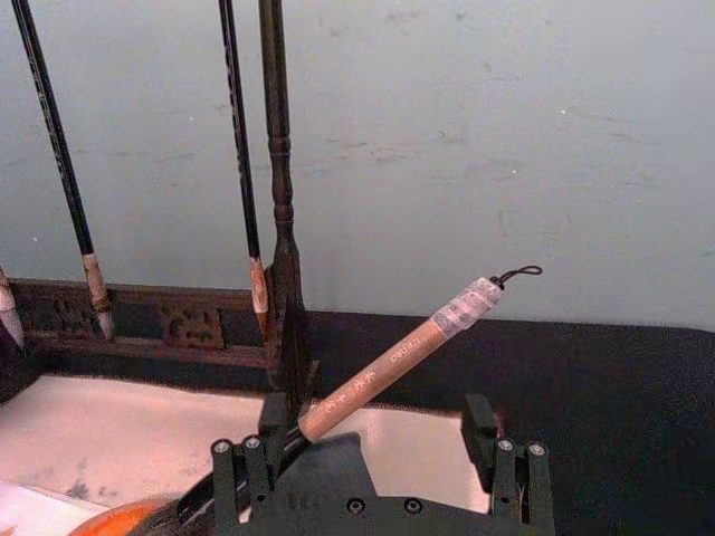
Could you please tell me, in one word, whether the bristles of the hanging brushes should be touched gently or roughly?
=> Gently
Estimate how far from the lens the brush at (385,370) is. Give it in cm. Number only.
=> 20.7
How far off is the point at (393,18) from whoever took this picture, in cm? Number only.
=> 37.7
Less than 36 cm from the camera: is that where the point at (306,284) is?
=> No
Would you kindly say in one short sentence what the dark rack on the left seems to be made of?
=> It seems to be made of dark, carved wood.
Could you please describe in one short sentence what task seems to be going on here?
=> A gripper seems to be handling a brush near a brush rack.
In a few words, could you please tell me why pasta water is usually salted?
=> To season the pasta
